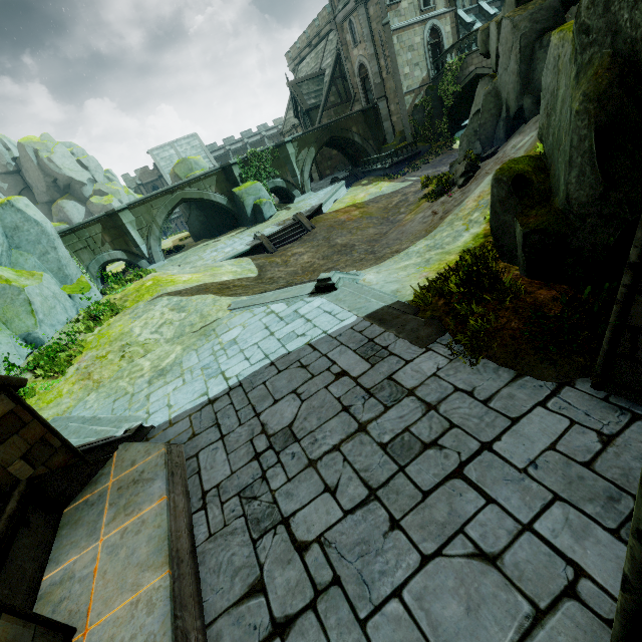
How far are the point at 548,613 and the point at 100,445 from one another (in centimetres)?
674

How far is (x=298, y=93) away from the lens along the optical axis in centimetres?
3550

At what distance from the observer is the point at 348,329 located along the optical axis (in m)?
7.32

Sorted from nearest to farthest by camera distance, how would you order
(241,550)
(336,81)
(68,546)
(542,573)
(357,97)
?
(542,573), (241,550), (68,546), (357,97), (336,81)

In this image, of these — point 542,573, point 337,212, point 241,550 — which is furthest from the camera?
point 337,212

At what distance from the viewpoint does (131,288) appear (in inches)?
612

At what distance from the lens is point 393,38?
26828 millimetres

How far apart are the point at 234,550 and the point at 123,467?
9.35 ft

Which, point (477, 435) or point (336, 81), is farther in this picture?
point (336, 81)

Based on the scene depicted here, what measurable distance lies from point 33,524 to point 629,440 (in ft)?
25.4

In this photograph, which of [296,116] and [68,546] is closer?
[68,546]

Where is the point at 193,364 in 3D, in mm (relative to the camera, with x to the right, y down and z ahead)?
(-3446, 1176, 8648)

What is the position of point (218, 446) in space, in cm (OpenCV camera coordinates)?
(-179, 219, 558)

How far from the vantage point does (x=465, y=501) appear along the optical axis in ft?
11.4

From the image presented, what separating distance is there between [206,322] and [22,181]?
194 ft

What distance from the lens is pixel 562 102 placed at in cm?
520

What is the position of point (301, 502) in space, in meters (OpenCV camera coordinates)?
(-0.25, 2.34, 4.15)

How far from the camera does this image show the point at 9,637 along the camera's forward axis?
2969mm

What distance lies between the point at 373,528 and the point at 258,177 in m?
28.6

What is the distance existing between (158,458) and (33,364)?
9.18m

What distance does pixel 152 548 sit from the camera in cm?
401

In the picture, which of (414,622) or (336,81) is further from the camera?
(336,81)

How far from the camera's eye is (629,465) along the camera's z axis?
321 cm
